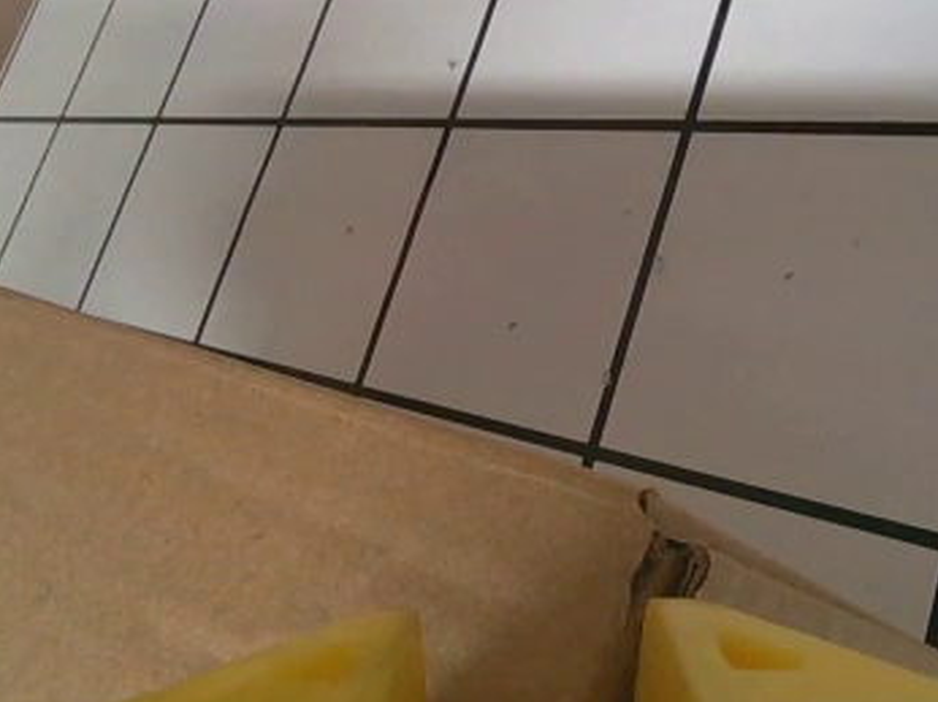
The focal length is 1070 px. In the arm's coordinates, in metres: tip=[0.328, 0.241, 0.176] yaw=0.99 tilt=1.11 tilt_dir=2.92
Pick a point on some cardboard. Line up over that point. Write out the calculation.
Cardboard: pixel (93, 513)
Where the gripper would land: (547, 666)
Offset right in the image ≈ -0.077 m
Offset up in the image ≈ 0.030 m
Image right, in the arm's axes = (cos(yaw), sin(yaw)) = (cos(0.99), sin(0.99)) = (0.549, 0.836)
Image up, in the arm's axes = (-sin(yaw), cos(yaw)) = (-0.836, 0.549)
Move = offset right × image right + offset up × image up = -0.077 × (0.549, 0.836) + 0.030 × (-0.836, 0.549) = (-0.067, -0.048) m
Target = tip + move = (0.328, 0.241) + (-0.067, -0.048) = (0.261, 0.193) m
Distance to move = √((-0.067)² + (-0.048)²) = 0.082 m
Already lined up (within 0.02 m)? 0.082 ≥ 0.02, so no
